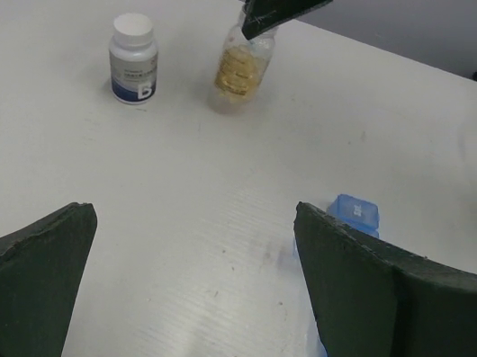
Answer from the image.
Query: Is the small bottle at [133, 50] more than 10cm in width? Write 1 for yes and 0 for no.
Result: 0
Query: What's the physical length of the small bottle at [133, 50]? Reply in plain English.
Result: Physically, the small bottle at [133, 50] is about 9.3cm in length.
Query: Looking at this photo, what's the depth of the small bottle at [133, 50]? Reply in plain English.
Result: The z-distance from the camera to the small bottle at [133, 50] is 34.5cm.
